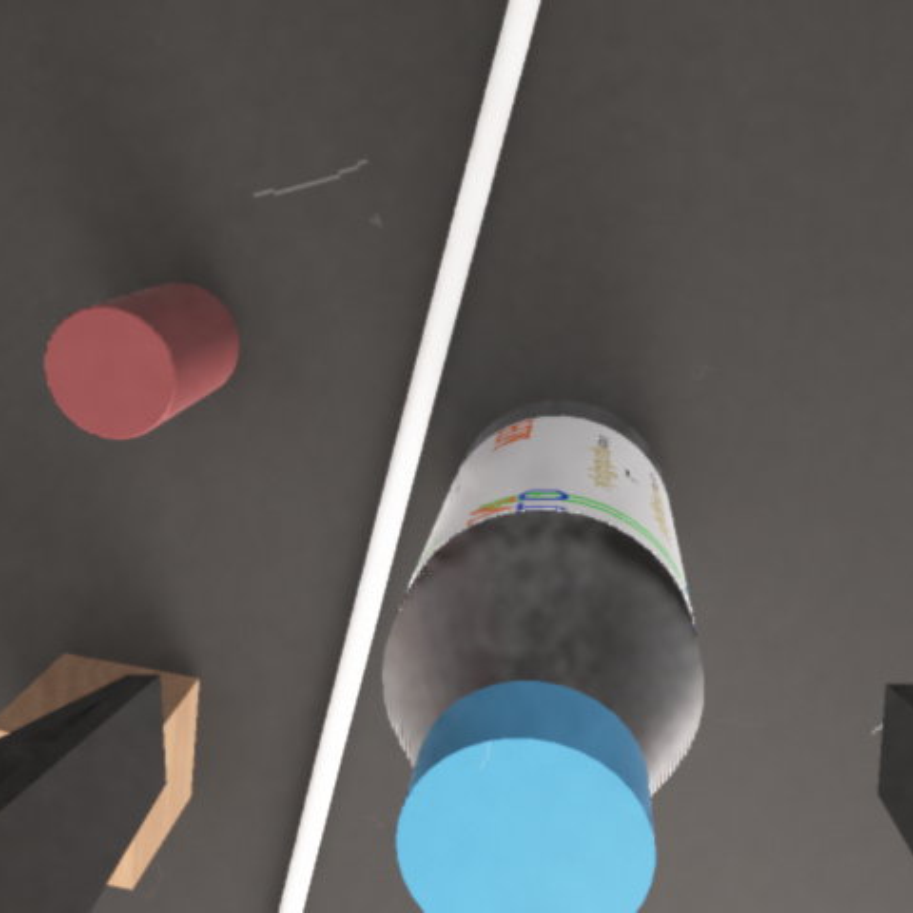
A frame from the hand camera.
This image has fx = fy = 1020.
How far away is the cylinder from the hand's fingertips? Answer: About 4.3 inches
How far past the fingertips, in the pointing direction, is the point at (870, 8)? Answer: About 3.4 inches
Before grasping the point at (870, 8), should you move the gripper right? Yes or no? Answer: Yes
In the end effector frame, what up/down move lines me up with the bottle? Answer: 0.5 inches up
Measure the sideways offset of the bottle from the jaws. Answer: 0.1 inches right
